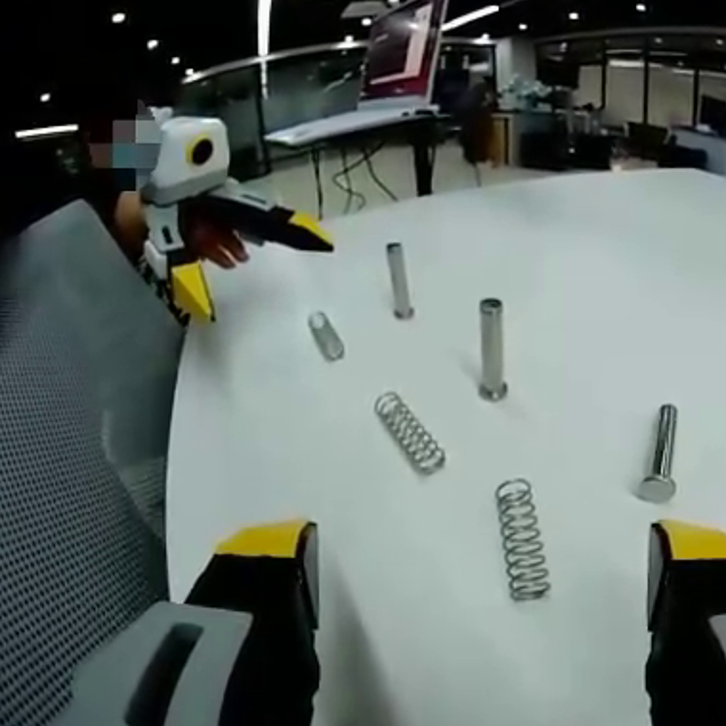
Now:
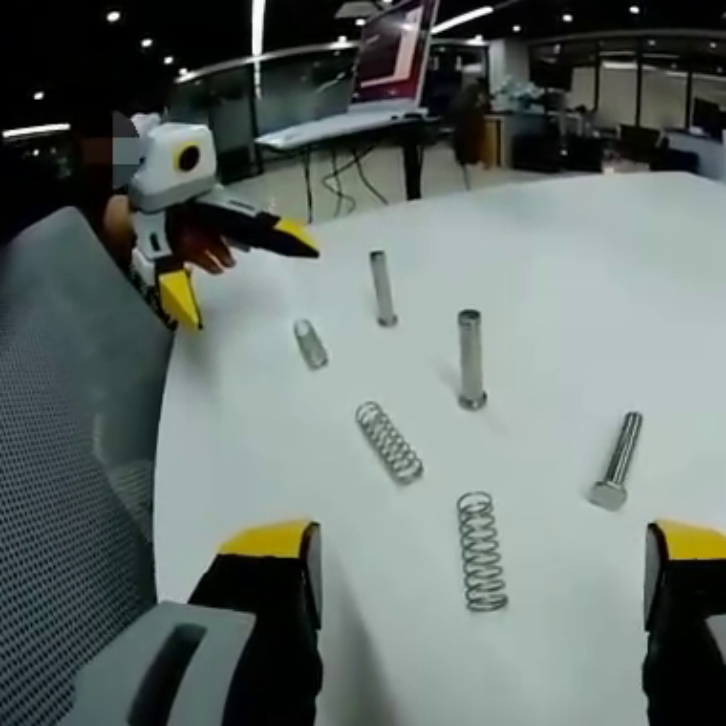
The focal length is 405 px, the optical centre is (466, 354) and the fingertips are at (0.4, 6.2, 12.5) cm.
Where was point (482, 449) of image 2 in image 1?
[505, 440]
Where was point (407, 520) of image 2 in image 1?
[428, 512]
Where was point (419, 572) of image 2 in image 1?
[434, 565]
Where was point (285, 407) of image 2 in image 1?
[300, 401]
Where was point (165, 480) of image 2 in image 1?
[177, 477]
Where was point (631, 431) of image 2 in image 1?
[668, 424]
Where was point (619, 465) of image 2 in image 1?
[664, 458]
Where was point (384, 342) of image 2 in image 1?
[401, 334]
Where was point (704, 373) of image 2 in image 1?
[723, 366]
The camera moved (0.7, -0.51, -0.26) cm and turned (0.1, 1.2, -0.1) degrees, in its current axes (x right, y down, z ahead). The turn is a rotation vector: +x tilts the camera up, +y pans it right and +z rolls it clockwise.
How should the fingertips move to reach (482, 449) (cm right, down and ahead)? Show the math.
In image 1: (505, 440)
Lens distortion: too large to triangulate
Depth by eye ≈ 20.5 cm
Right of the camera = (x - centre x) * depth / focal length = (482 - 466) * 20.5 / 405 = 0.8 cm
Down from the camera = (y - centre y) * depth / focal length = (449 - 354) * 20.5 / 405 = 4.8 cm
Offset = (right, down, depth) - fingertips = (0.8, 4.8, 20.5) - (0.4, 6.2, 12.5) = (0.4, -1.4, 8.0) cm
Between the fingers? no
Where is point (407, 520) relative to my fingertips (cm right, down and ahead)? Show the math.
In image 1: (428, 512)
Lens distortion: too large to triangulate
Depth by eye ≈ 17.1 cm
Right of the camera ≈ -2.6 cm
Down from the camera ≈ 7.5 cm
Offset = (right, down, depth) - fingertips = (-2.6, 7.5, 17.1) - (0.4, 6.2, 12.5) = (-3.0, 1.3, 4.6) cm
Between the fingers? no
